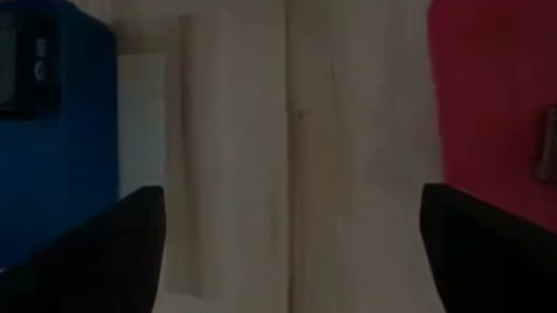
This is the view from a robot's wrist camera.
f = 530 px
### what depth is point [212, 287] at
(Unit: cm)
37.7 centimetres

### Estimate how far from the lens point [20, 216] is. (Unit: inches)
16.6 inches

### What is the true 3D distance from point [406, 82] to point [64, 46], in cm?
22.3 centimetres

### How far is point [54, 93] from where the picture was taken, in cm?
34.8 centimetres

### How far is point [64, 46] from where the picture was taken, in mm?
337 millimetres

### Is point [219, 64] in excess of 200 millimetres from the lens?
yes

